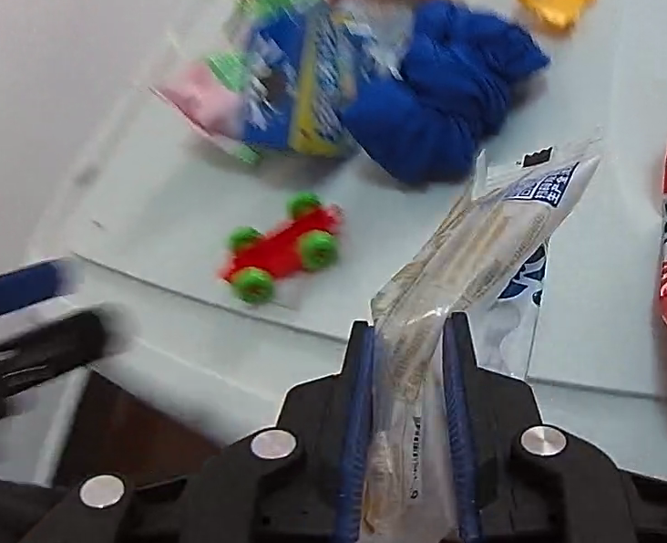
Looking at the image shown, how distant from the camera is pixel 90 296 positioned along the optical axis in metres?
0.39

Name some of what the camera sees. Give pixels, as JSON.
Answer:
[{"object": "clear plastic wrapper", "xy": [479, 245]}]

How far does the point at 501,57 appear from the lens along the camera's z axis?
25.6 centimetres

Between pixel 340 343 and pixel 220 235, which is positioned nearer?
pixel 340 343

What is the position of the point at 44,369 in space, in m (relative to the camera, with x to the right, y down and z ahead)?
(-0.091, 0.033, 0.159)

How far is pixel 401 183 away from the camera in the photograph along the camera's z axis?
0.961 ft

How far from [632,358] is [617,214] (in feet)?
0.22

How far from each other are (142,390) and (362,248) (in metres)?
0.16

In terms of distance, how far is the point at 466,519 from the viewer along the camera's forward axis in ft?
0.23

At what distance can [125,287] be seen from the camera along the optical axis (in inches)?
14.63

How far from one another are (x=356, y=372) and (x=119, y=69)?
833mm

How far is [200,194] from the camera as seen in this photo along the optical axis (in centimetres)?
37.6

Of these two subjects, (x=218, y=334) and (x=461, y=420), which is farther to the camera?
(x=218, y=334)

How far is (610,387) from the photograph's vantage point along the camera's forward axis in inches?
7.52

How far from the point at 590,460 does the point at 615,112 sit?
0.746 feet

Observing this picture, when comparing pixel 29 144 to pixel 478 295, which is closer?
pixel 478 295

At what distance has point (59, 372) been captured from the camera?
0.537 ft

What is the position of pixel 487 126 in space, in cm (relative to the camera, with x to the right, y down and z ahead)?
(7.7, -7.3, 27.1)
